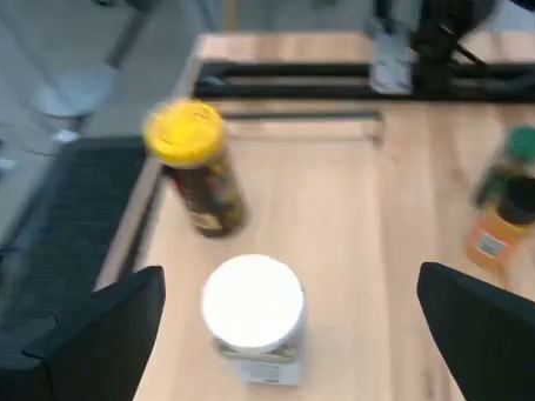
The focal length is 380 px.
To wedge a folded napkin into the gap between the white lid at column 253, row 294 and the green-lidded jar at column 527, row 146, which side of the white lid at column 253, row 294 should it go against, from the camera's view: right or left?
right
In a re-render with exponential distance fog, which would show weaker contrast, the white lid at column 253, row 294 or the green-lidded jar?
the green-lidded jar
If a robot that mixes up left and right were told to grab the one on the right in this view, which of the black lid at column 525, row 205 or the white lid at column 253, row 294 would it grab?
the white lid
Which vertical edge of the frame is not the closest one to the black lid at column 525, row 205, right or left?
left
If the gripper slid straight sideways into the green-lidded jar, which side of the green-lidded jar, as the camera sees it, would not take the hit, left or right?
right
